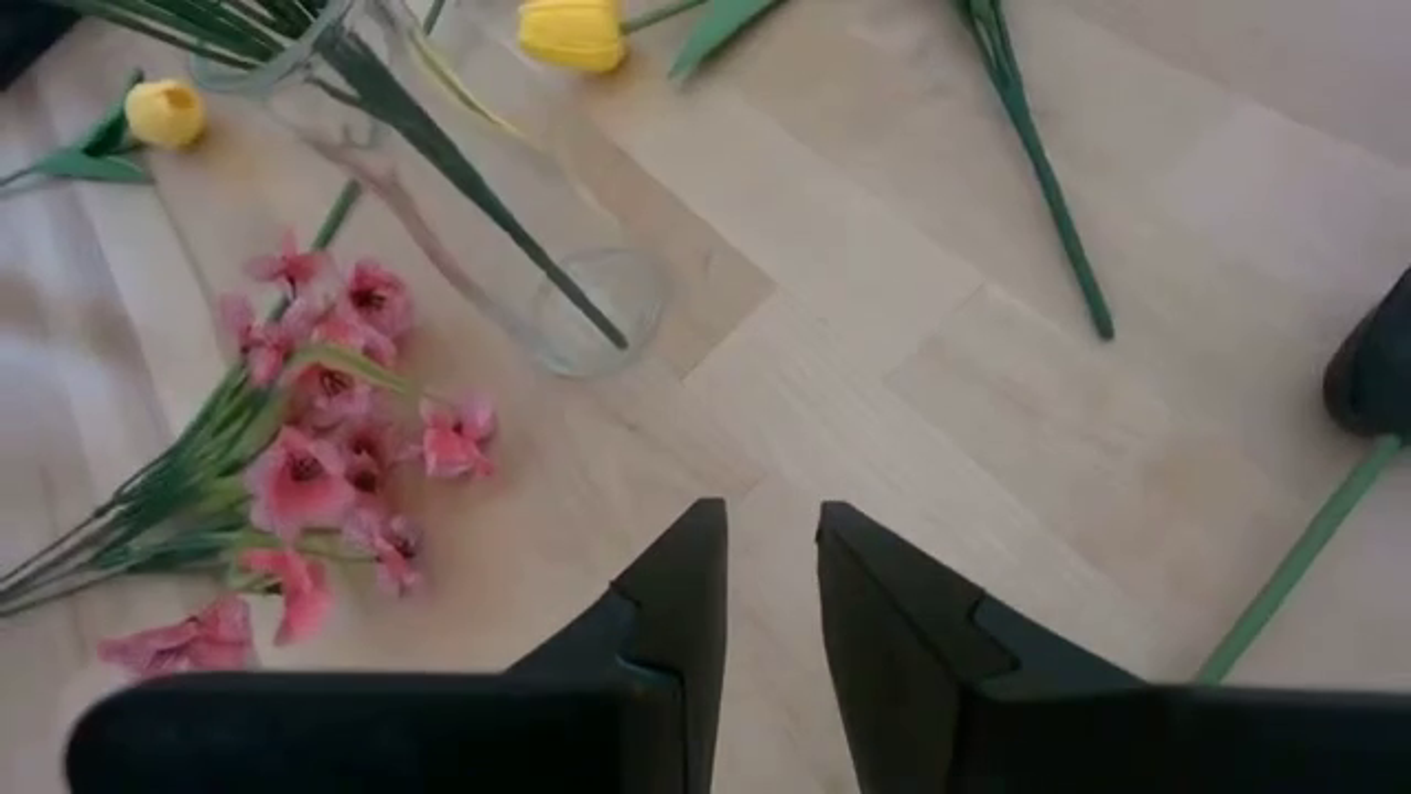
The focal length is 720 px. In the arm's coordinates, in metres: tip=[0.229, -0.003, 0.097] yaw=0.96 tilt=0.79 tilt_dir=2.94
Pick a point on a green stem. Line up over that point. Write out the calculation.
Green stem: pixel (1334, 510)
Spot straight below the gripper: (887, 590)
Offset right in the picture ≈ 0.109 m
Offset up in the picture ≈ 0.015 m
Picture right, in the arm's axes = (cos(yaw), sin(yaw)) = (cos(0.96), sin(0.96)) = (0.574, 0.819)
Picture up, in the arm's axes = (-sin(yaw), cos(yaw)) = (-0.819, 0.574)
Move = offset right × picture right + offset up × picture up = 0.109 × (0.574, 0.819) + 0.015 × (-0.819, 0.574) = (0.050, 0.098) m
New position = tip + move = (0.229, -0.003) + (0.050, 0.098) = (0.279, 0.095) m
Length of the move = √(0.050² + 0.098²) = 0.110 m
Lined up already (within 0.02 m)? 0.110 ≥ 0.02, so no
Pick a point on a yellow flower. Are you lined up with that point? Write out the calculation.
Yellow flower: pixel (164, 106)
Spot straight below the gripper: (887, 590)
Offset right in the picture ≈ -0.350 m
Offset up in the picture ≈ 0.256 m
Picture right, in the arm's axes = (cos(yaw), sin(yaw)) = (cos(0.96), sin(0.96)) = (0.574, 0.819)
Picture up, in the arm's axes = (-sin(yaw), cos(yaw)) = (-0.819, 0.574)
Move = offset right × picture right + offset up × picture up = -0.350 × (0.574, 0.819) + 0.256 × (-0.819, 0.574) = (-0.411, -0.140) m
New position = tip + move = (0.229, -0.003) + (-0.411, -0.140) = (-0.182, -0.143) m
Length of the move = √((-0.411)² + (-0.140)²) = 0.434 m
Lined up (within 0.02 m)? 0.434 ≥ 0.02, so no
